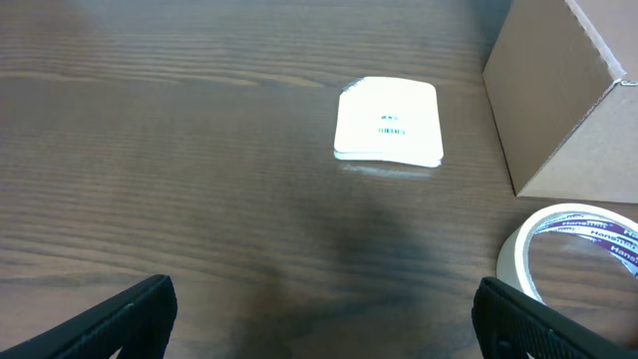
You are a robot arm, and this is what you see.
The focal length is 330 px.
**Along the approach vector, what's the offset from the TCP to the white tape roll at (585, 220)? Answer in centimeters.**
About 9.1 cm.

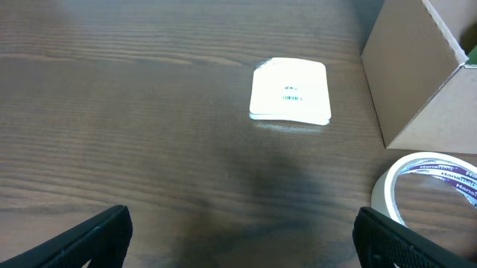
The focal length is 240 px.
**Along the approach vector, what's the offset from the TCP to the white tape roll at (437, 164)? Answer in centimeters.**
About 9.1 cm.

